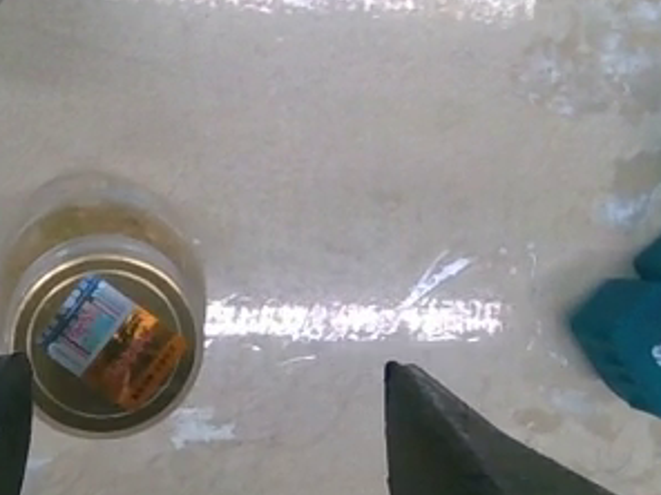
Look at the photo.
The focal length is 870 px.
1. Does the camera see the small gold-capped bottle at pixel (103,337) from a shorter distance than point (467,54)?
yes
